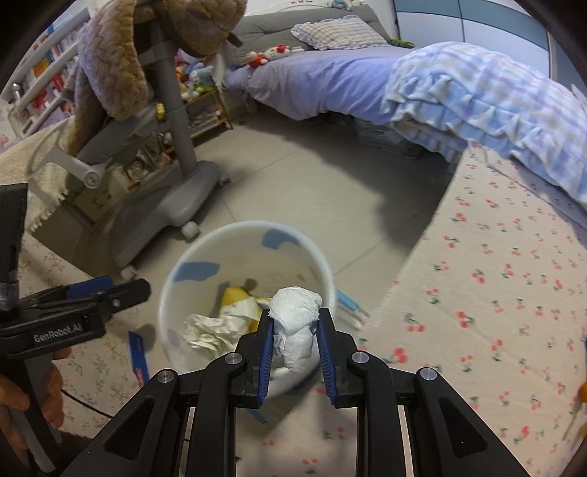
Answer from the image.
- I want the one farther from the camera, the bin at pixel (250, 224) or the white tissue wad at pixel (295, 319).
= bin
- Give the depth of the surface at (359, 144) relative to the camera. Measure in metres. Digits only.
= 0.857
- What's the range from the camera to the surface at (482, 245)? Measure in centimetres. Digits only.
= 16.6
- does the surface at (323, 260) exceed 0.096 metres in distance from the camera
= yes
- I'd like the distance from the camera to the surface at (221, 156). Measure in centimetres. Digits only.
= 110.3
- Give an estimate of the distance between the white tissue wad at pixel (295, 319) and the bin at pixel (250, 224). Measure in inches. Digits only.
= 6.5
